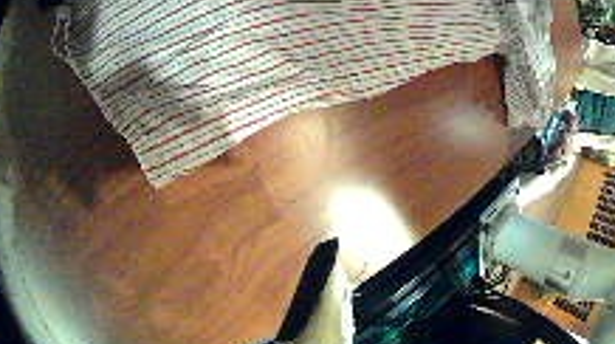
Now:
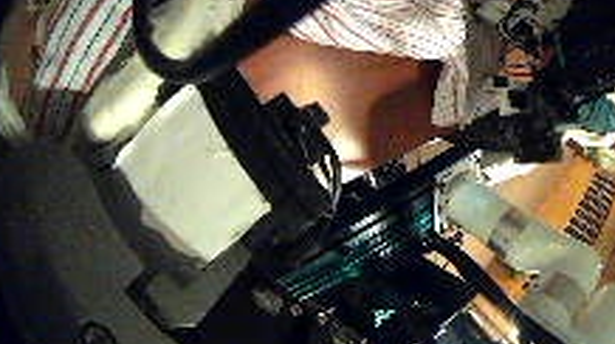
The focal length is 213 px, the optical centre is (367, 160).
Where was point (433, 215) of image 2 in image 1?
[478, 260]
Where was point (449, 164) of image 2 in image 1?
[493, 199]
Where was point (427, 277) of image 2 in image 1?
[475, 329]
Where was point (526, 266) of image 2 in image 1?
[588, 296]
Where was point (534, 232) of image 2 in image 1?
[594, 260]
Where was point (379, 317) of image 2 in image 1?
out of view
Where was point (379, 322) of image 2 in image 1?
out of view
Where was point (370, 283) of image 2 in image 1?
out of view
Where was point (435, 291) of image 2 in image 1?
out of view
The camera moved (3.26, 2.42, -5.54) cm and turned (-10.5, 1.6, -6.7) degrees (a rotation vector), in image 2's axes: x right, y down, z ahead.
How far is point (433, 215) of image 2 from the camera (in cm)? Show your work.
Same point in image 1: (478, 260)
Lens distortion: too large to triangulate
Depth by eye ≈ 42.9 cm
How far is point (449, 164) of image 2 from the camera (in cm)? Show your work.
Same point in image 1: (493, 199)
Lens distortion: too large to triangulate
Depth by eye ≈ 38.5 cm
